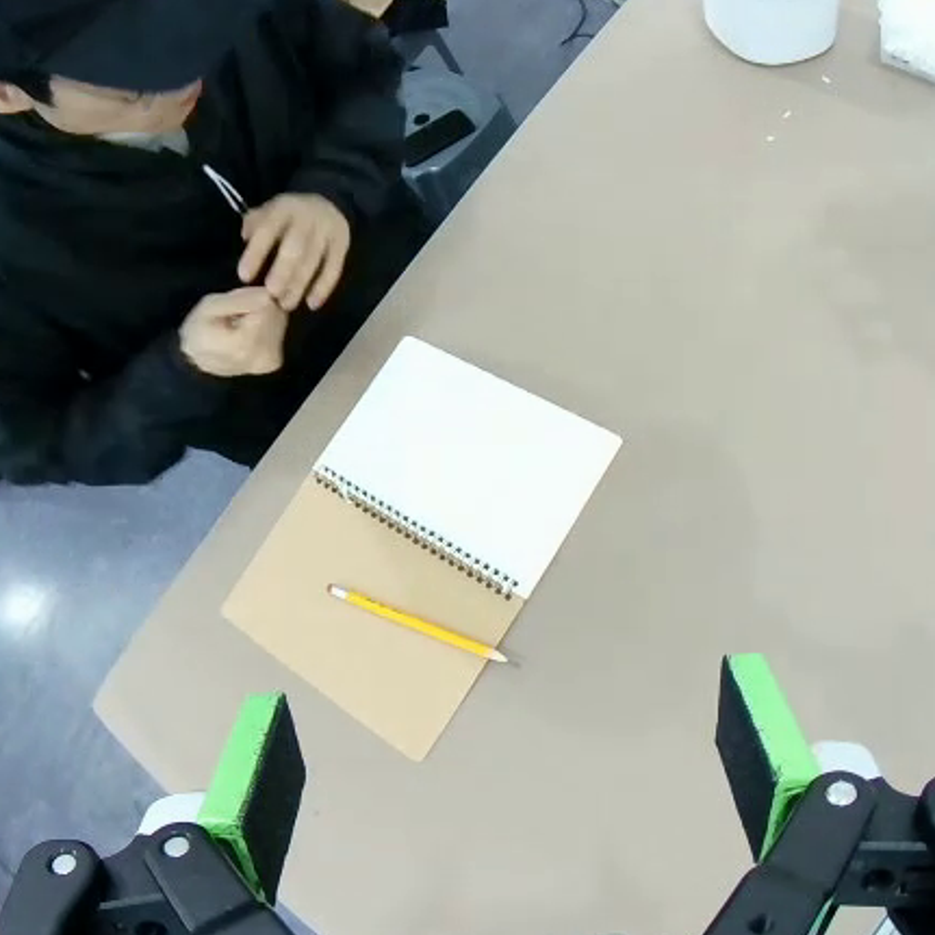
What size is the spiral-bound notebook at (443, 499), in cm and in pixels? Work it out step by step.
Physical size ≈ 27.7 cm
Edge pixels: (320, 688), (516, 388)
Size in pixels = √((516 − 320)² + (688 − 388)²) = 358 px
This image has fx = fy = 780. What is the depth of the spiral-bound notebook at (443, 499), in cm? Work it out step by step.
Depth = focal length × physical size ÷ size in pixels = 780 × 27.7 ÷ 358 = 60.4 cm
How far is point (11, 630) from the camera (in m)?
1.763
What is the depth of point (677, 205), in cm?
63.3
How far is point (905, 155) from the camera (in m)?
0.586
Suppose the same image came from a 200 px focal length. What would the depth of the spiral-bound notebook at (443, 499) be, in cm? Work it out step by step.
Depth = focal length × physical size ÷ size in pixels = 200 × 27.7 ÷ 358 = 15.5 cm
